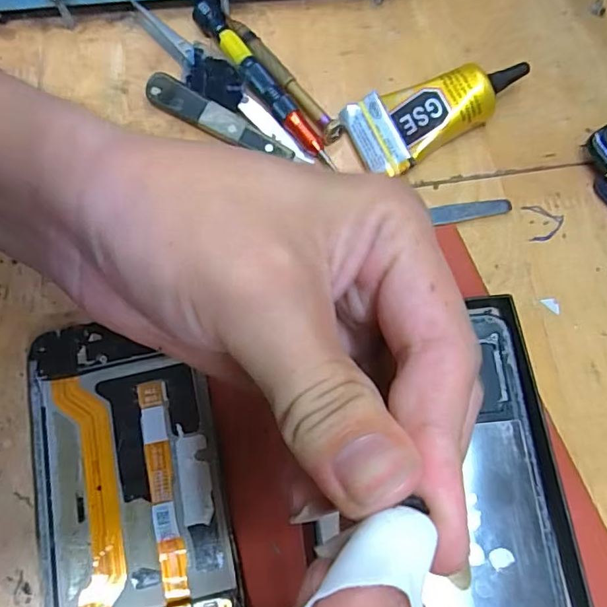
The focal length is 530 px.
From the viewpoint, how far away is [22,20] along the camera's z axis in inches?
11.58

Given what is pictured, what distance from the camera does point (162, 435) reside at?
0.734ft

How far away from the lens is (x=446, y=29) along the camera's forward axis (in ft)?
0.960

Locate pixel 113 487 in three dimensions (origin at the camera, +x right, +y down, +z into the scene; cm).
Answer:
(-7.7, 7.5, 21.8)

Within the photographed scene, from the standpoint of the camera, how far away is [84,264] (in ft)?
0.489

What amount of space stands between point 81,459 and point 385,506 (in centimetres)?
16.5

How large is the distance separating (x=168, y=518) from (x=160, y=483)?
1.4 cm

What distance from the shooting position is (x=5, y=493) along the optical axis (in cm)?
22.7

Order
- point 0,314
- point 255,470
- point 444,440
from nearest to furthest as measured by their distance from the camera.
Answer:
point 444,440 → point 255,470 → point 0,314

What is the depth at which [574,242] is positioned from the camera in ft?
0.852

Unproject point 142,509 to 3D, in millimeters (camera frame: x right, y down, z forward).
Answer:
(-64, 83, 216)

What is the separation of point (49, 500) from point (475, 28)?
0.318 m

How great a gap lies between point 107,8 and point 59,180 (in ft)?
0.671

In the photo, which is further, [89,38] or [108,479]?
[89,38]

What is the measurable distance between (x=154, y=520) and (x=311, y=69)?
0.778 ft

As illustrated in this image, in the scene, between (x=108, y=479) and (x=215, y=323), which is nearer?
(x=215, y=323)

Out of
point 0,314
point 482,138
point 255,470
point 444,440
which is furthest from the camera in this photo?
point 482,138

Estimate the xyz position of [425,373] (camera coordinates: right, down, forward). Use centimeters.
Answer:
(2.7, 1.6, 11.8)

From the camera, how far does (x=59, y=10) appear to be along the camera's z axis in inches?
11.36

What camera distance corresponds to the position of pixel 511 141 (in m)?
0.274

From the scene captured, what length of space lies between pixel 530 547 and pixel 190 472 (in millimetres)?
138

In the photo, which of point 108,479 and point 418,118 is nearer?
point 108,479

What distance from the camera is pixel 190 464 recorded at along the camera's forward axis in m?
0.221
